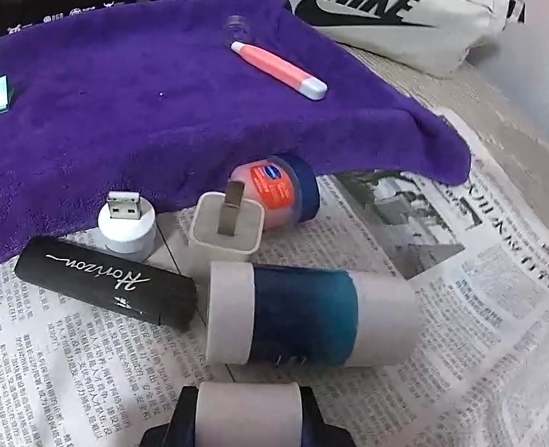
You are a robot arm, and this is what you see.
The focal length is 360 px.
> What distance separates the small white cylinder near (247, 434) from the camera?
3.5 in.
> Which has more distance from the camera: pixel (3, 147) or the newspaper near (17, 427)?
Pixel (3, 147).
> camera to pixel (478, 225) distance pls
8.4 in.
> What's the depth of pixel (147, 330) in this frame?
5.0 in.
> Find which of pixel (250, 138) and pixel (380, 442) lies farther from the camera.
Pixel (250, 138).
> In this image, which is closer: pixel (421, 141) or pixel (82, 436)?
Pixel (82, 436).
